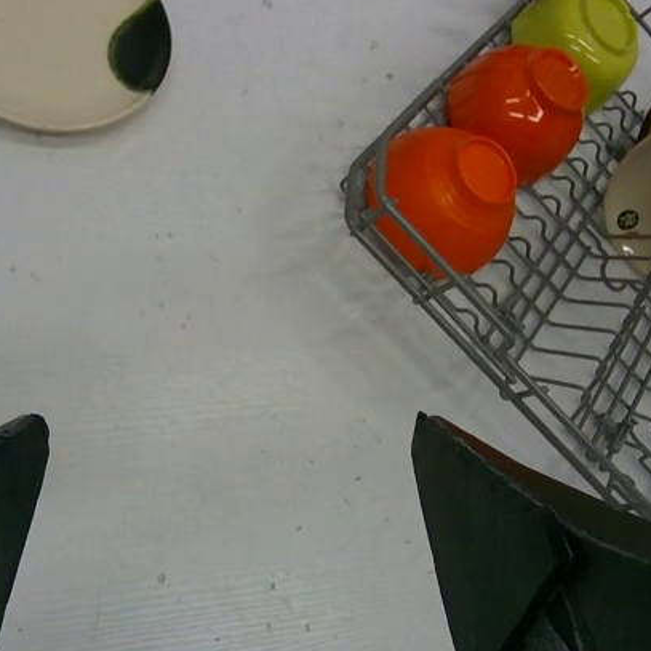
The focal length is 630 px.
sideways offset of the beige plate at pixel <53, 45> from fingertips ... Left by 5 inches.
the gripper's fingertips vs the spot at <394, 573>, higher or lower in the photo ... Higher.
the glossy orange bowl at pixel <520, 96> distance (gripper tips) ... 16 inches.
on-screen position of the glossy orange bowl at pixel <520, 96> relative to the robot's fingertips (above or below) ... Above.
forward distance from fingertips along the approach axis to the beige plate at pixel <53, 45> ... 13 inches.
